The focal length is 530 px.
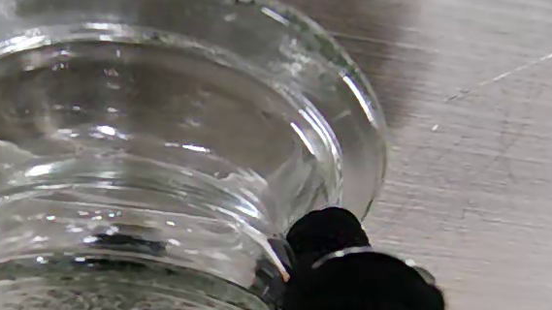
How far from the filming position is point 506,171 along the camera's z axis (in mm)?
134

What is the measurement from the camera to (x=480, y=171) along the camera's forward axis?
134mm

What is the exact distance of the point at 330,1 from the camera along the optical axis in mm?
94

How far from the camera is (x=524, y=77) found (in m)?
0.112

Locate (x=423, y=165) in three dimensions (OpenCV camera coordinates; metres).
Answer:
(0.033, 0.003, 0.130)

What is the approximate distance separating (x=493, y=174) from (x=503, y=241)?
0.112ft

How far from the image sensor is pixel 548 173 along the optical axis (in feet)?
0.447

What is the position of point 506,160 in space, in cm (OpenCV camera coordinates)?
(5.1, 0.2, 13.1)

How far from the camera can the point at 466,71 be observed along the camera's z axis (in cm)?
10.9

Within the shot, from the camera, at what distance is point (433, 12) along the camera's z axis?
98mm

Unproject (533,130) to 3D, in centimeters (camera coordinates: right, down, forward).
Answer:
(5.3, -0.4, 12.4)

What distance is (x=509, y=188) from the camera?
140 millimetres

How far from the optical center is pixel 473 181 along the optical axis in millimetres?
137
